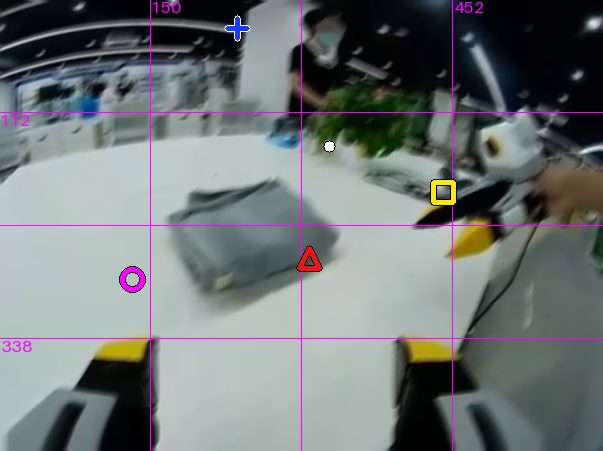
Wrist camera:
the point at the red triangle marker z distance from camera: 33 cm
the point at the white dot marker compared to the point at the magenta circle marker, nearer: The point at the magenta circle marker
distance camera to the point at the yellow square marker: 73 cm
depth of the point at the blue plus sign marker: 406 cm
